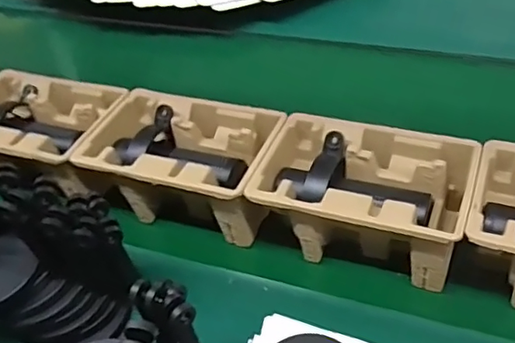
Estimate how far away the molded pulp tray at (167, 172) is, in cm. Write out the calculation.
Edges: (78, 176), (269, 211)
Physical span ~ 24.2 cm
Apparent span = sqrt((269 - 78)**2 + (211 - 176)**2) = 194 px
Focal length ~ 550 px
Distance = focal length * physical span / apparent span = 550 * 24.2 / 194 = 68.6 cm
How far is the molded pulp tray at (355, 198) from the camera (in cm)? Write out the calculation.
Edges: (247, 182), (463, 235)
Physical span ~ 25.0 cm
Apparent span = sqrt((463 - 247)**2 + (235 - 182)**2) = 222 px
Distance = focal length * physical span / apparent span = 550 * 25.0 / 222 = 61.9 cm
